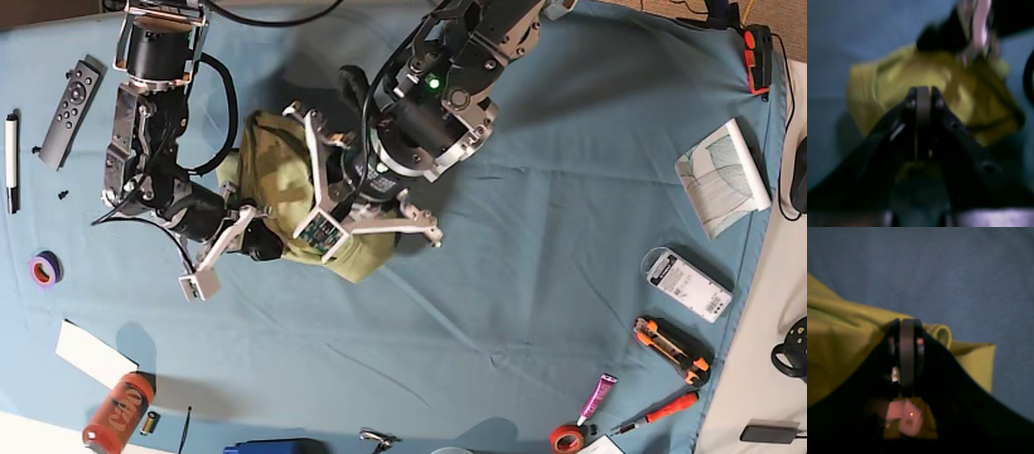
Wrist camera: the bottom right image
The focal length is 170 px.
<question>Give me the range from the camera to the surface at column 929, row 290. [cm] Format: JSON</question>
<answer>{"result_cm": 12}</answer>
<question>Give me the range from the camera to the surface at column 920, row 340. [cm] Format: JSON</question>
<answer>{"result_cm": 9}</answer>
<question>Give me the range from the camera to the surface at column 971, row 397. [cm] Format: JSON</question>
<answer>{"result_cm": 6}</answer>
<question>Give me the range from the camera to the surface at column 973, row 391. [cm] Format: JSON</question>
<answer>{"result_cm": 6}</answer>
<question>Give me the range from the camera to the surface at column 829, row 267. [cm] Format: JSON</question>
<answer>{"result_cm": 15}</answer>
<question>Give me the range from the camera to the surface at column 904, row 345. [cm] Format: JSON</question>
<answer>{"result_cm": 9}</answer>
<question>How far off is the surface at column 904, row 345 from the surface at column 973, row 391, in cm? Format: JSON</question>
<answer>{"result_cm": 4}</answer>
